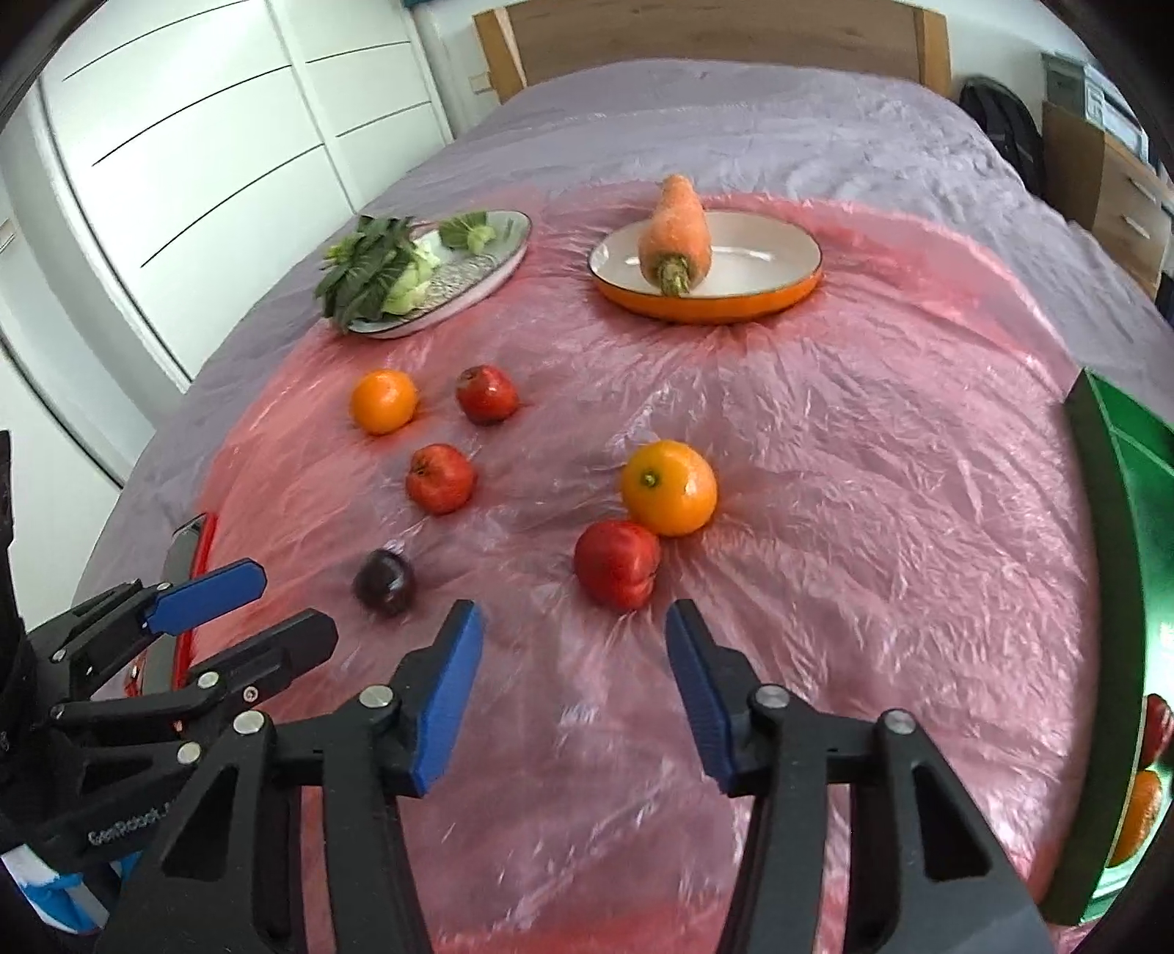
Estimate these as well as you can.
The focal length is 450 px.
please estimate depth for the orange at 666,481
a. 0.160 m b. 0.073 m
a
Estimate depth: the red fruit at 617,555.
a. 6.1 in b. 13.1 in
a
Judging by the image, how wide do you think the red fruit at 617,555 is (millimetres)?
30 mm.
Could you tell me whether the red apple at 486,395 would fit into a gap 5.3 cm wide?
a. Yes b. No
a
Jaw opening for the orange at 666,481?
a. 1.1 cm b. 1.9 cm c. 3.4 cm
c
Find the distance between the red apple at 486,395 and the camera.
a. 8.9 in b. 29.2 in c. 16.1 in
a
